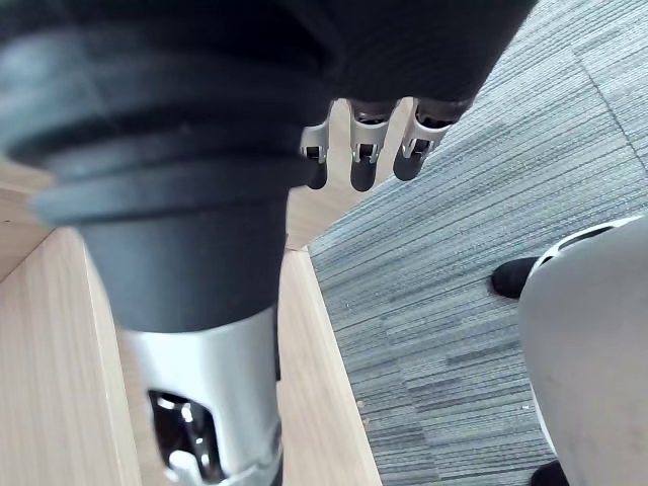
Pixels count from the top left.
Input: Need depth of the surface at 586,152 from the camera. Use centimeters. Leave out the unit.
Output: 49.4
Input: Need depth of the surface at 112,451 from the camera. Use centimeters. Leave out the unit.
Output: 27.9
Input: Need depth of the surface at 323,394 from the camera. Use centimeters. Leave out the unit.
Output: 61.8
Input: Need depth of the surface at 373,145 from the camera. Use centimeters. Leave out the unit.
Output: 15.3
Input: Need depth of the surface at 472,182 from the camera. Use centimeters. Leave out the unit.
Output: 57.9
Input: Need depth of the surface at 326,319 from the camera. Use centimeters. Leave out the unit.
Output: 68.8
